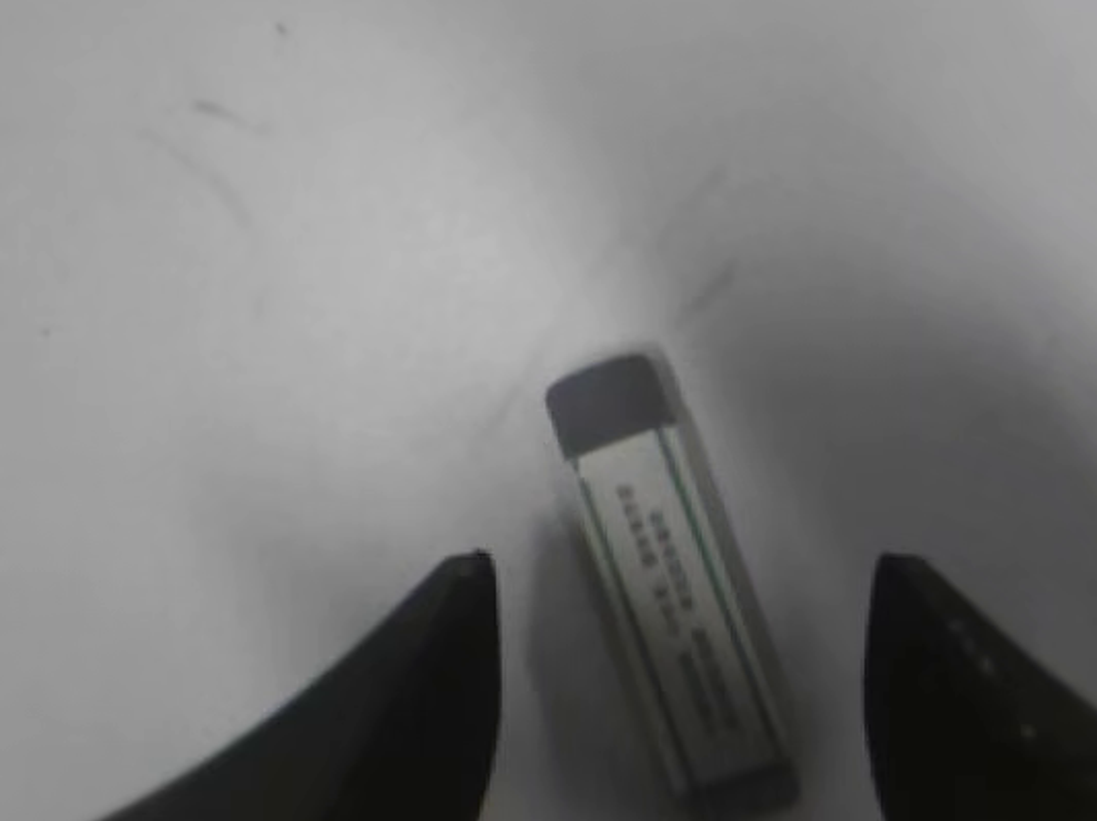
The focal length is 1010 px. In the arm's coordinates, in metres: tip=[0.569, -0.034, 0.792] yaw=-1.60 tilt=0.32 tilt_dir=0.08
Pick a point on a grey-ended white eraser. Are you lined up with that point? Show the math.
Grey-ended white eraser: pixel (671, 612)
Spot straight below the gripper: (683, 628)
Gap right in the image: about -0.001 m
Gap up in the image: about 0.002 m
Image right, in the arm's axes = (cos(yaw), sin(yaw)) = (cos(-1.60), sin(-1.60)) = (-0.029, -1.000)
Image up, in the arm's axes = (-sin(yaw), cos(yaw)) = (1.000, -0.029)
Move = gap right * image right + gap up * image up = -0.001 * (-0.029, -1.000) + 0.002 * (1.000, -0.029) = (0.002, 0.001) m
New position = tip + move = (0.569, -0.034) + (0.002, 0.001) = (0.571, -0.033) m
Length of the move = sqrt(0.002^2 + 0.001^2) = 0.002 m
Lined up (within 0.02 m)? 0.002 < 0.02, so yes
